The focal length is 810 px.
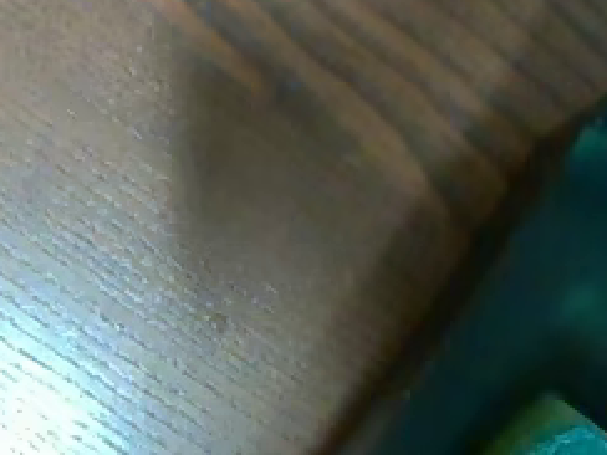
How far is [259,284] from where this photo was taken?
21.5cm

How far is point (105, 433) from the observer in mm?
211

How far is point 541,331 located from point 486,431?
3.1 centimetres

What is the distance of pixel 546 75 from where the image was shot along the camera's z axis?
22.5cm

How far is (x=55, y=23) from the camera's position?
20.6cm

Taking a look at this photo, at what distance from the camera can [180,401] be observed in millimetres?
213

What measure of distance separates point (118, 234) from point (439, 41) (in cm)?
10.1

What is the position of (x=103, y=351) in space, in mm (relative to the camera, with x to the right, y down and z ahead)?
(-52, 32, 210)

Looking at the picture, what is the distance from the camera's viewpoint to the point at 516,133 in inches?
8.83

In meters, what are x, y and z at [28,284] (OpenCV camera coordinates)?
(-0.071, 0.015, 0.207)

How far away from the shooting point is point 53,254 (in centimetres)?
20.8

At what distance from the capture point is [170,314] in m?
0.21

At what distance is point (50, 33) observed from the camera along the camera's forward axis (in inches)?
8.10

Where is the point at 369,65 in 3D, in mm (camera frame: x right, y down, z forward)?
(18, -44, 218)

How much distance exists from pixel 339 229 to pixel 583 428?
78mm

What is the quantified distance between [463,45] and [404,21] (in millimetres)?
18

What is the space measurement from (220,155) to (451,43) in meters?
0.07
